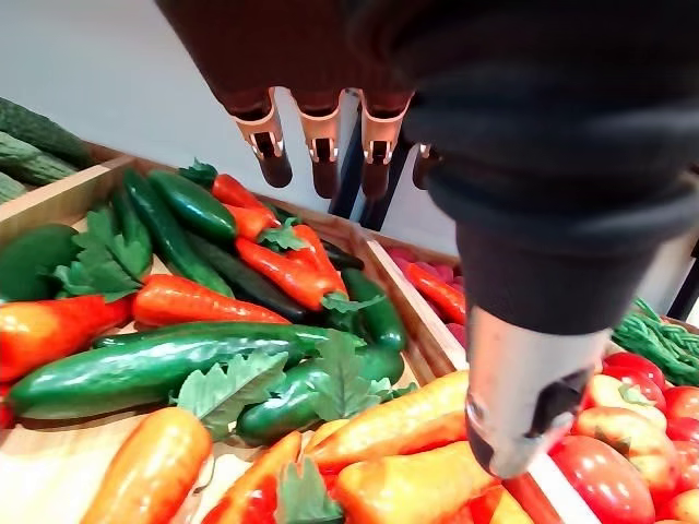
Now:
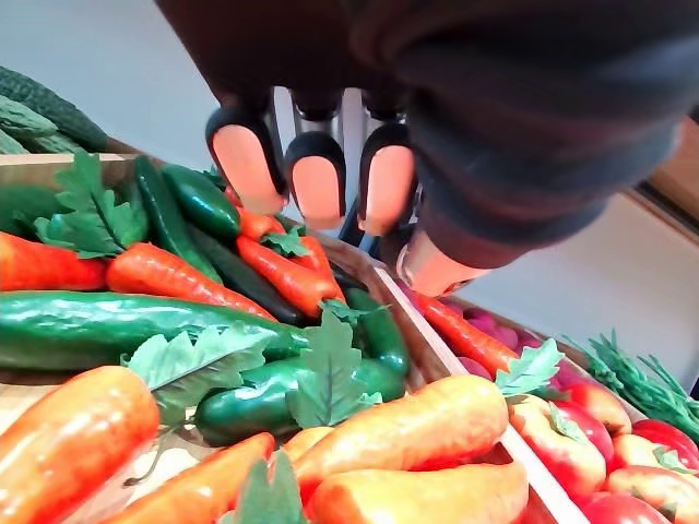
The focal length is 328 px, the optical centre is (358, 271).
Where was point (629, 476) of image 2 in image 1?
[595, 416]
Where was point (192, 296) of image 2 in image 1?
[211, 315]
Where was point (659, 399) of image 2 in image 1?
[633, 329]
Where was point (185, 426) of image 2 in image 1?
[229, 436]
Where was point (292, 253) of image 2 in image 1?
[289, 248]
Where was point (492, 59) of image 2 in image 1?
on the gripper
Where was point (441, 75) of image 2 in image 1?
on the gripper
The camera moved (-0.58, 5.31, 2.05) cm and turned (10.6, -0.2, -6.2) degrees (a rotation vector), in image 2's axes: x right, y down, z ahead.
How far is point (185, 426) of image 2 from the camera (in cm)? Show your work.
Match in image 1: (229, 436)
Lens distortion: small
Without the rotation = (229, 436) rotated by (-10.6, 0.2, 6.2) degrees = (193, 503)
Shift in y = 503 − 426 = 77 px
Pixels from centre = 503 − 271 = 232 px
Depth = (focal length × move down − pixels from centre × move ahead) / shift = (328 × 5.31 − 232 × 2.05) / 77 = (1741.68 − 475.6) / 77 = 1266.08 / 77 = 16.4 cm
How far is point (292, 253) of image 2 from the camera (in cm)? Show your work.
Match in image 1: (289, 248)
Lens distortion: small
Without the rotation = (289, 248) rotated by (-10.6, 0.2, 6.2) degrees = (290, 301)
Shift in y = 301 − 253 = 48 px
Pixels from centre = 301 − 271 = 30 px
Depth = (focal length × move down − pixels from centre × move ahead) / shift = (328 × 5.31 − 30 × 2.05) / 48 = (1741.68 − 61.5) / 48 = 1680.18 / 48 = 35.0 cm
